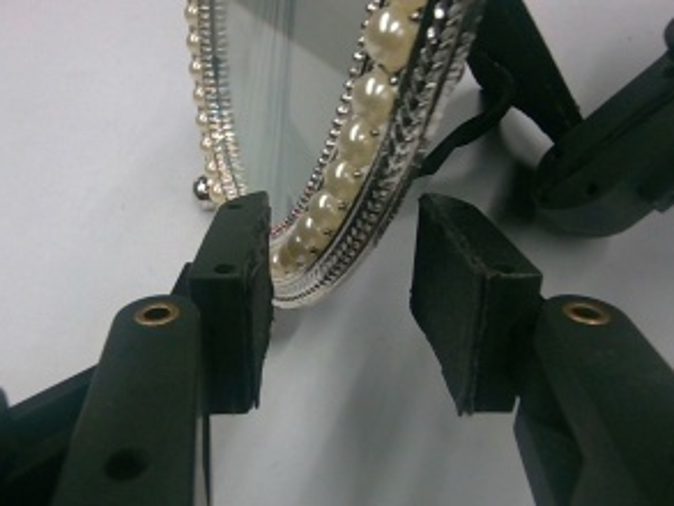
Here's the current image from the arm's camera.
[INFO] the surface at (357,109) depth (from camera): 8.3 cm
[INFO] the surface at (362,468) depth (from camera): 12.3 cm
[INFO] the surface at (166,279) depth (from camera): 16.3 cm
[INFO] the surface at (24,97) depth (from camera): 24.0 cm
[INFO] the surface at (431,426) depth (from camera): 12.7 cm
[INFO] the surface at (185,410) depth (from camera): 5.7 cm
